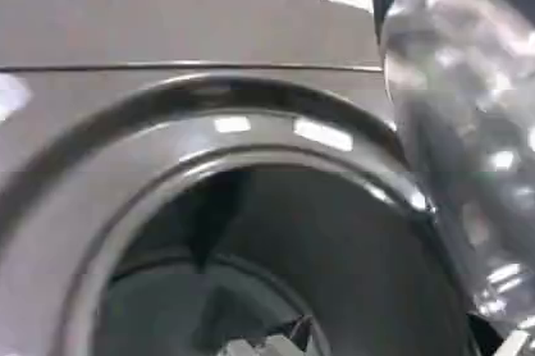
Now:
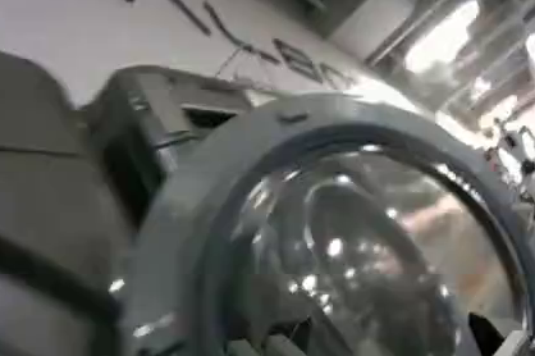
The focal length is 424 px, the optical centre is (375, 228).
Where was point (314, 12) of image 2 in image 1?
out of view
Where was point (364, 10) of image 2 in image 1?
out of view
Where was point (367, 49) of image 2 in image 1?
out of view
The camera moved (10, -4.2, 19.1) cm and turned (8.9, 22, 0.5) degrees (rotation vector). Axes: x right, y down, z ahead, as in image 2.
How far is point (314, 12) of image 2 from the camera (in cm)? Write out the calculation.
Same point in image 1: out of view, so can't triangulate
Estimated depth ≈ 506.7 cm
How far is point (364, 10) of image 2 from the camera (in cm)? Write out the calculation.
Same point in image 1: out of view, so can't triangulate
Estimated depth ≈ 503.6 cm
